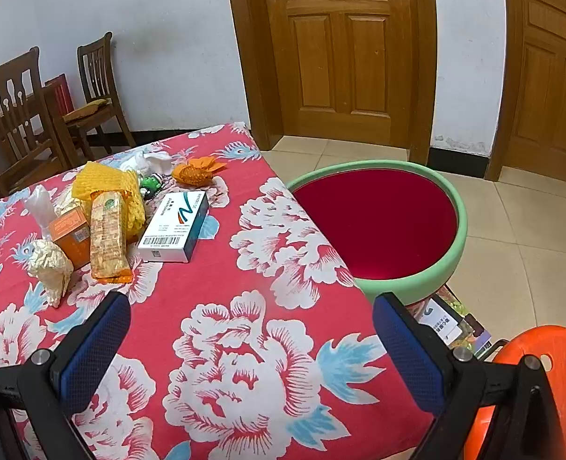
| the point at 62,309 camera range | 21.1 centimetres |
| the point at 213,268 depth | 24.8 centimetres |
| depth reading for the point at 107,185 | 29.3 centimetres |
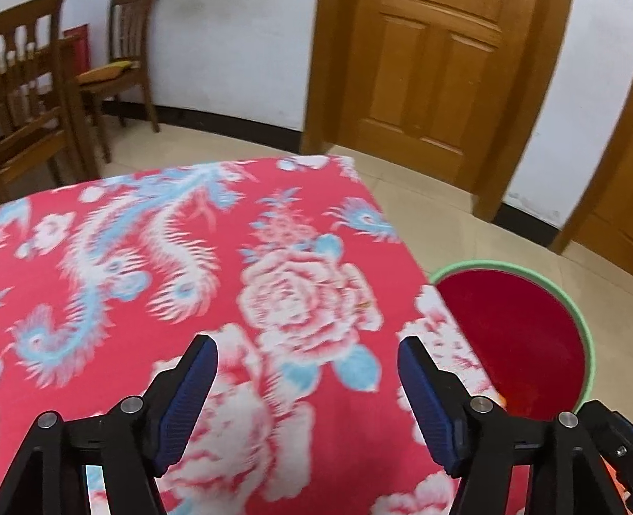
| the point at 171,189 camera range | 35.1 centimetres |
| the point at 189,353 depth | 9.9 centimetres |
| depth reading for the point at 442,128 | 136.4 centimetres |
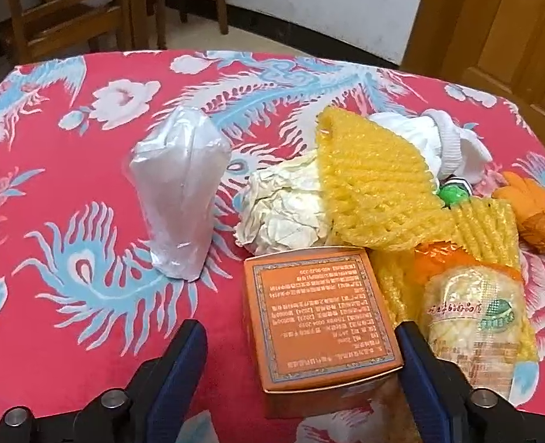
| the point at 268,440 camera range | 12.2 centimetres |
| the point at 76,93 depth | 26.9 centimetres |
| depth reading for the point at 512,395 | 13.2 centimetres |
